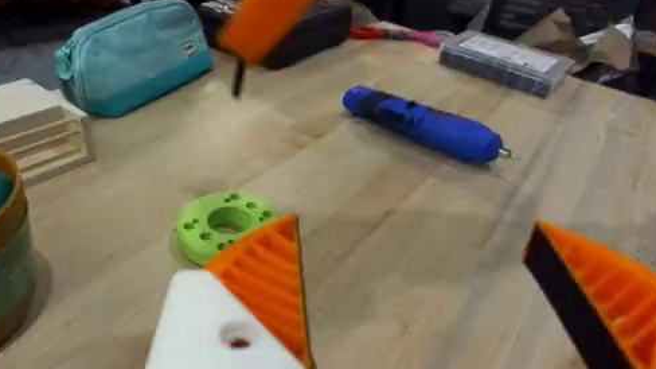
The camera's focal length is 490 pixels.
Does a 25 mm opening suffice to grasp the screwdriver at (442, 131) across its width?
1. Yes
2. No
2
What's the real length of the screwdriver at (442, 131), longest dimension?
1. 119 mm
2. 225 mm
2
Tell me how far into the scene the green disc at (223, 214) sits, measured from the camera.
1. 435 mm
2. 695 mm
1
